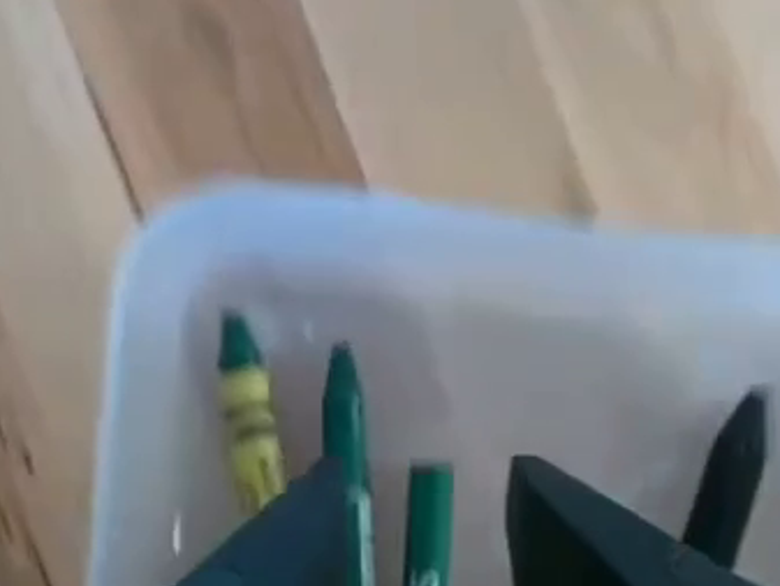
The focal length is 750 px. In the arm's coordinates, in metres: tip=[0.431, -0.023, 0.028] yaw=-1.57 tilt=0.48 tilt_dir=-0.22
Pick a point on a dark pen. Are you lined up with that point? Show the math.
Dark pen: at (732, 475)
Going straight down, the gripper lands at: (386, 472)
Gap right in the image: about 0.070 m
Gap up in the image: about 0.000 m
Image right, in the arm's axes = (cos(yaw), sin(yaw)) = (cos(-1.57), sin(-1.57)) = (0.001, -1.000)
Image up, in the arm's axes = (-sin(yaw), cos(yaw)) = (1.000, 0.001)
Move = gap right * image right + gap up * image up = 0.070 * (0.001, -1.000) + 0.000 * (1.000, 0.001) = (0.000, -0.070) m
Target = tip + move = (0.431, -0.023) + (0.000, -0.070) = (0.431, -0.093) m
Length of the move = sqrt(0.000^2 + (-0.070)^2) = 0.070 m
Lined up (within 0.02 m)? 0.070 >= 0.02, so no
